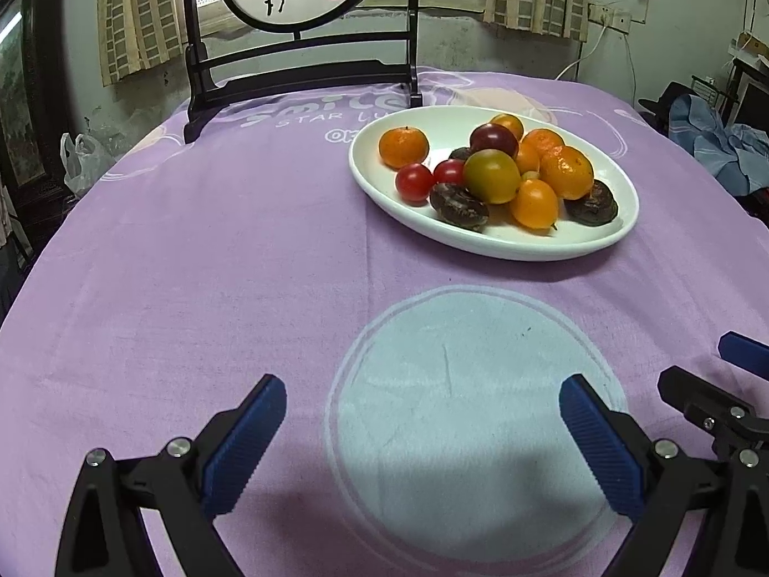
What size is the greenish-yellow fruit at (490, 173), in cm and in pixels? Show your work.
Real span ≈ 3.9 cm
Edges: (484, 149), (499, 204)
Apparent span = √((499 − 484)² + (204 − 149)²) = 57 px
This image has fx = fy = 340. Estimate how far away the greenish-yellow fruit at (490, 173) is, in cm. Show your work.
Depth = focal length × real span ÷ apparent span = 340 × 3.9 ÷ 57 = 23.3 cm
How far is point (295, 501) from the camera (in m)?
0.12
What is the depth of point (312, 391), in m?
0.16
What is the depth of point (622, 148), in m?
0.37
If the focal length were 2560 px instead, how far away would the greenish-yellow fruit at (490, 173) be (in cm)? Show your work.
Depth = focal length × real span ÷ apparent span = 2560 × 3.9 ÷ 57 = 175.2 cm
